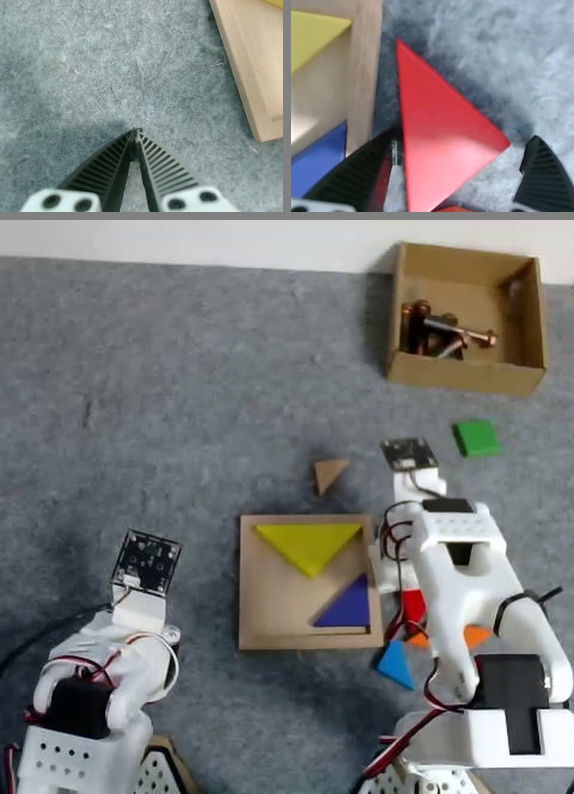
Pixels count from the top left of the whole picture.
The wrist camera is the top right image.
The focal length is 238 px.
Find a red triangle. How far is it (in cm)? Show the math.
Position in the image: (443, 120)
Opposite edges: (402, 128), (490, 121)
Size in pixels = √((490 − 402)² + (128 − 121)²) = 88 px
True size ≈ 3.9 cm
Depth = focal length × true size / size in pixels = 238 × 3.9 / 88 = 10.5 cm
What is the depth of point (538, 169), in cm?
9.1
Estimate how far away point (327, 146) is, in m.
0.110
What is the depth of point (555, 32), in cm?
9.8
